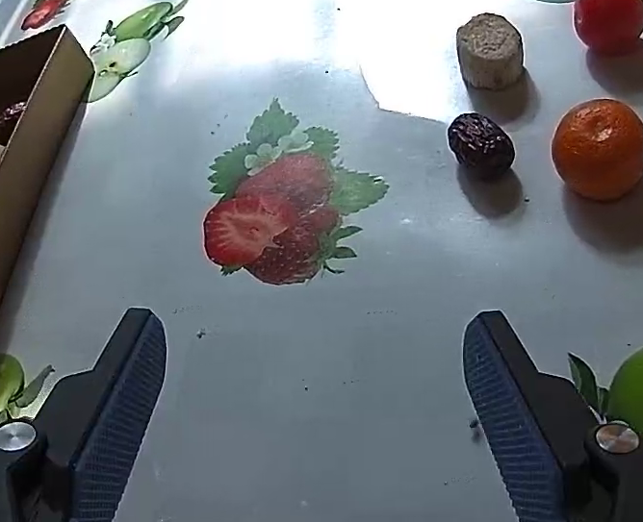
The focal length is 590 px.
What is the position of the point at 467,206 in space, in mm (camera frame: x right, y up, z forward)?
(50, 18, 199)

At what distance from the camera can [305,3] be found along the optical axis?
0.971ft

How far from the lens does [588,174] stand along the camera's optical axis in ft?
0.565

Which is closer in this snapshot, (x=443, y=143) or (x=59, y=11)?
(x=443, y=143)

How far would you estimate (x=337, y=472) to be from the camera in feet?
0.545

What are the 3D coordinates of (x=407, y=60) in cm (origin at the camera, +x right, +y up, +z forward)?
(3.8, 8.7, 24.7)

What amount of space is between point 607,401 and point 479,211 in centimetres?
7.8

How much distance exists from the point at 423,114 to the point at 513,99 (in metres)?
0.037

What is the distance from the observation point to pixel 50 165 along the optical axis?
0.972ft

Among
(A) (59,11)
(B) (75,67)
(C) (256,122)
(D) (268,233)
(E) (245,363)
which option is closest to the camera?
(E) (245,363)

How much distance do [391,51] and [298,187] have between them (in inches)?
3.16

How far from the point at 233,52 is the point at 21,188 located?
132 millimetres

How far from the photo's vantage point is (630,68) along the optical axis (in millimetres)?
203

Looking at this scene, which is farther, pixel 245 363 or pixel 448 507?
pixel 245 363

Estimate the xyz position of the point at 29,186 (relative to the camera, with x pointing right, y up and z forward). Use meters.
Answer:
(-0.151, 0.035, 0.278)

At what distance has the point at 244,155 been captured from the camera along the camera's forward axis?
24.9 centimetres

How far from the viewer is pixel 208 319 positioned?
0.211 metres

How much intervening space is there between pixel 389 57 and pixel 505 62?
63 mm

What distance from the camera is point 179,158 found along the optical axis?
0.263 meters

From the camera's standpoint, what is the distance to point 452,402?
166mm

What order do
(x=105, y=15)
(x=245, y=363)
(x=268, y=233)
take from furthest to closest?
(x=105, y=15) > (x=268, y=233) > (x=245, y=363)

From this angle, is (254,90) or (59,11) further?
(59,11)

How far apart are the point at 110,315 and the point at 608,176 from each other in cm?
19.1
